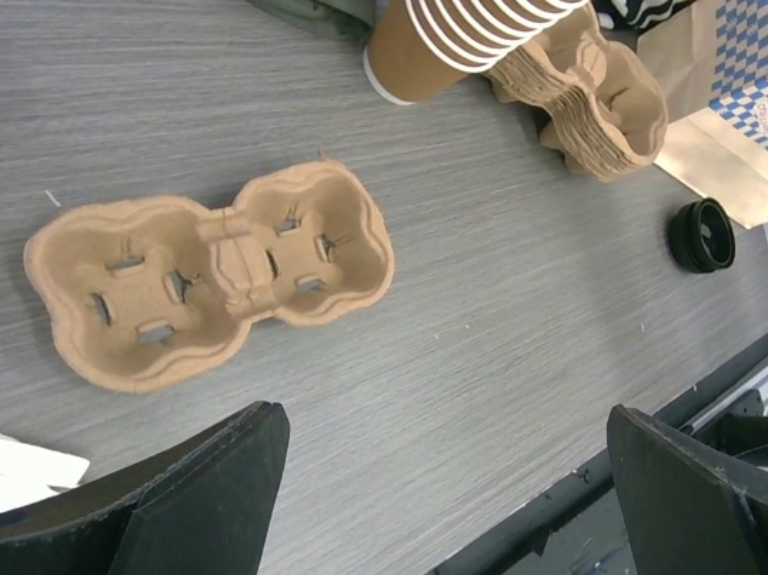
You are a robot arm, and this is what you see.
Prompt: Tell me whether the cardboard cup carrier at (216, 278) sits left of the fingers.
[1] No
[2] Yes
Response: 2

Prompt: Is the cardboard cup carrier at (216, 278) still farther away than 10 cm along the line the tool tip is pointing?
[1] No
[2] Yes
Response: 2

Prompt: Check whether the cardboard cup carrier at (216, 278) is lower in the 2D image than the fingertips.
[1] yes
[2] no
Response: 2

